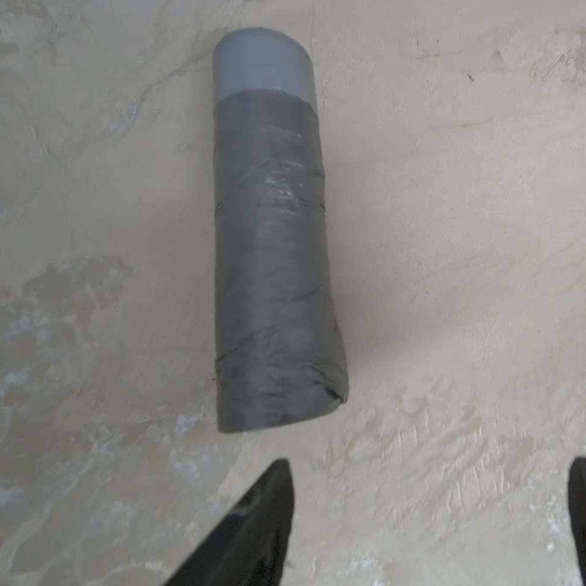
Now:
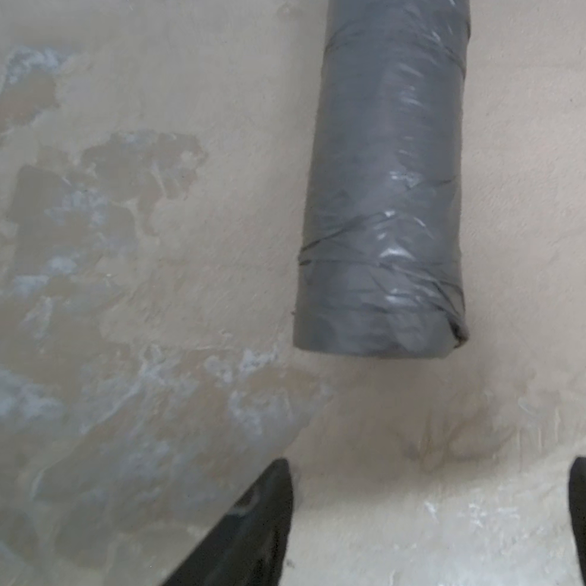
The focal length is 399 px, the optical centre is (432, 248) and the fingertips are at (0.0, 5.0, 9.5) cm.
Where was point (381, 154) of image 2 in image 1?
[262, 287]
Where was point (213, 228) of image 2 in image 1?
[141, 325]
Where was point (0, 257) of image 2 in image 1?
out of view
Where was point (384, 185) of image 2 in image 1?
[266, 308]
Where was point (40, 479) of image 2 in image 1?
[14, 554]
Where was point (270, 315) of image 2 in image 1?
[195, 384]
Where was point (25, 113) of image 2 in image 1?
out of view
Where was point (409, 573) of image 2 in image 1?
[327, 558]
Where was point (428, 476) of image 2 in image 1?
[334, 480]
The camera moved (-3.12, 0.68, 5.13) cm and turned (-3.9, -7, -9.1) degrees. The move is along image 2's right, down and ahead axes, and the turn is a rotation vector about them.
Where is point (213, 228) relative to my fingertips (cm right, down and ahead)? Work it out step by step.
Same point in image 1: (141, 325)
Lens distortion: small, but non-square pixels can throw off triangulation
Depth by eye ~ 12.8 cm
Right of the camera = (x - centre x) * depth / focal length = (213 - 432) * 12.8 / 399 = -7.0 cm
Down from the camera = (y - centre y) * depth / focal length = (228 - 248) * 12.8 / 399 = -0.6 cm
Offset = (right, down, depth) - fingertips = (-7.0, -0.6, 12.8) - (0.0, 5.0, 9.5) = (-7.0, -5.6, 3.3) cm
Is that point where the fingertips would close? no
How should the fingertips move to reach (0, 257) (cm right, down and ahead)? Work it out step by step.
Same point in image 1: out of view, so can't triangulate
Depth by eye ~ 12.0 cm
Right of the camera = (x - centre x) * depth / focal length = (0 - 432) * 12.0 / 399 = -13.0 cm
Down from the camera = (y - centre y) * depth / focal length = (257 - 248) * 12.0 / 399 = 0.3 cm
Offset = (right, down, depth) - fingertips = (-13.0, 0.3, 12.0) - (0.0, 5.0, 9.5) = (-13.0, -4.7, 2.5) cm
Is that point where the fingertips would close? no
